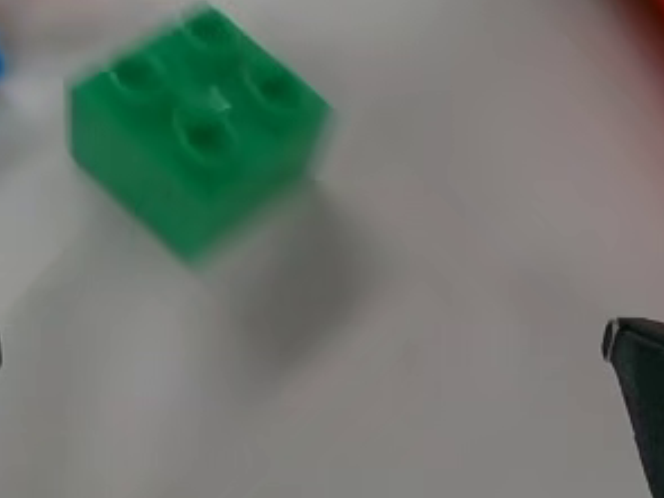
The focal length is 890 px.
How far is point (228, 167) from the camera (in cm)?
14.9
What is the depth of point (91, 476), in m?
0.144
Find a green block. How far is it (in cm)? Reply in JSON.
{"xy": [196, 125], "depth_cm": 15.1}
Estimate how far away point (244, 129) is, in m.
0.154
